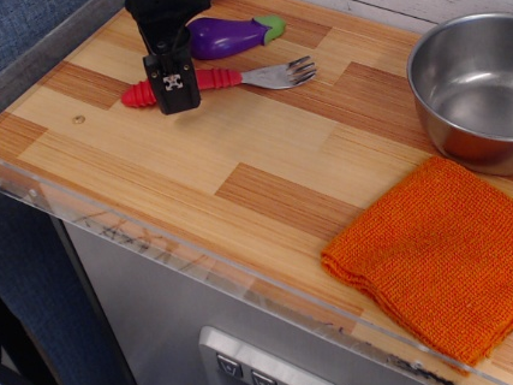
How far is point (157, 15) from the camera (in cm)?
45.1
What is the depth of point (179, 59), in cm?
44.6
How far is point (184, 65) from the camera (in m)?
0.450
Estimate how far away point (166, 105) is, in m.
0.473
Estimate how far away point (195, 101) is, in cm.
47.9
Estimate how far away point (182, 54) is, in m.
0.448
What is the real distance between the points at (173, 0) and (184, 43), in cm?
7.9
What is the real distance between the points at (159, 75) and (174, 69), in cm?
1.2
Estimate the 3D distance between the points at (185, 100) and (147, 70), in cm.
4.4
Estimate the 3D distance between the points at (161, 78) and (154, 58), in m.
0.014
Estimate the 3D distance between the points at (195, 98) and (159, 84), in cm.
2.9
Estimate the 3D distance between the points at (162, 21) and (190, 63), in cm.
3.0
